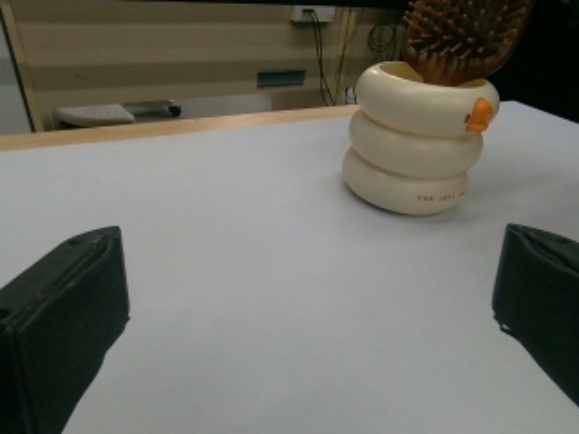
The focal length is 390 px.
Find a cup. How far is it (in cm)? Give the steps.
Pixel: (418, 136)
Opposite edges: (349, 127), (480, 154)
Apparent span = sqrt((480 - 349)**2 + (154 - 127)**2) = 134 px
Physical span ~ 9.8 cm
Distance = focal length * physical span / apparent span = 390 * 9.8 / 134 = 28.5 cm
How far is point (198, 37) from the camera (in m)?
1.362
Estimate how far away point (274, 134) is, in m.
0.436
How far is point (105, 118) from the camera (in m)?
1.771
